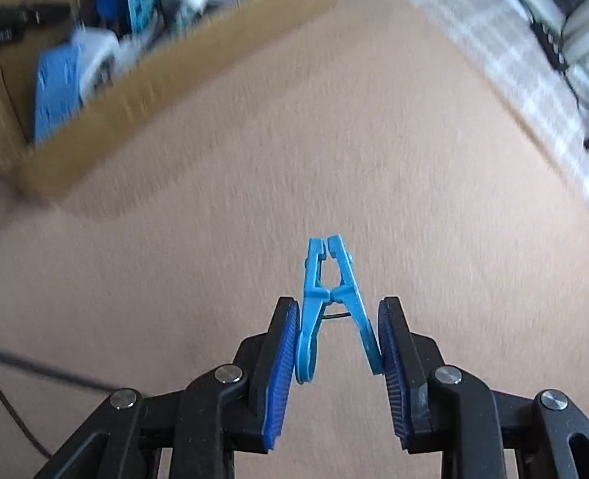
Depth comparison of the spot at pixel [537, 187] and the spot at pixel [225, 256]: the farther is the spot at pixel [537, 187].
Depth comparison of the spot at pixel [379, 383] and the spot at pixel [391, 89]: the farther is the spot at pixel [391, 89].
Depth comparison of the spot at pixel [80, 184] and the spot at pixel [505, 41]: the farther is the spot at pixel [505, 41].
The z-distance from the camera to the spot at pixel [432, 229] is 22.2 cm.
